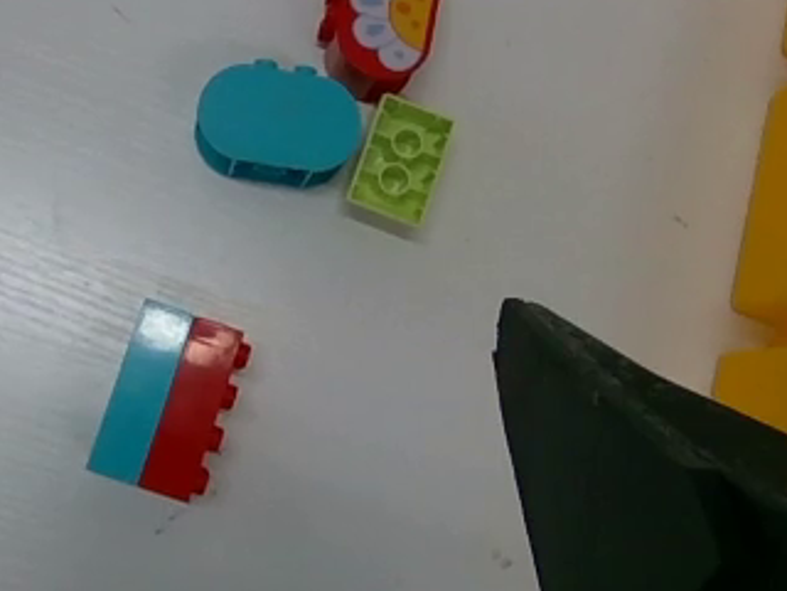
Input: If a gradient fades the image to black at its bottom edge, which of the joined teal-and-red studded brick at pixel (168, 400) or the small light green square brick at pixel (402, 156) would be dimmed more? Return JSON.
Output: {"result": "the joined teal-and-red studded brick"}
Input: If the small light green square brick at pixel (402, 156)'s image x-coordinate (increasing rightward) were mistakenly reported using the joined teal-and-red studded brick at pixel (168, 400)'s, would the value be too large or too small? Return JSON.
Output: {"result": "too small"}
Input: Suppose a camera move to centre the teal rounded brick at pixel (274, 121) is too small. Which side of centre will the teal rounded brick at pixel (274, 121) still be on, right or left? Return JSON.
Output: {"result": "left"}
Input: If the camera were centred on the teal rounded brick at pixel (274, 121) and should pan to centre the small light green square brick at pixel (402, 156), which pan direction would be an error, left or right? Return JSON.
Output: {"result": "left"}
